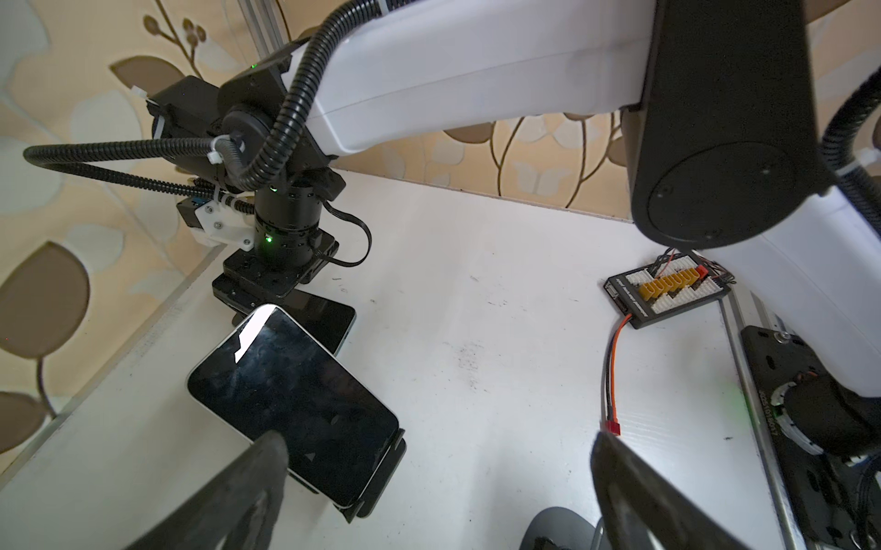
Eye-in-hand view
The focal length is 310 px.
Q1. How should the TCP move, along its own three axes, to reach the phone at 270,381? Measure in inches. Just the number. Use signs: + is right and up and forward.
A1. -4.6, -2.7, 3.7

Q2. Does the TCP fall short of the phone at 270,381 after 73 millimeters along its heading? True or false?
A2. true

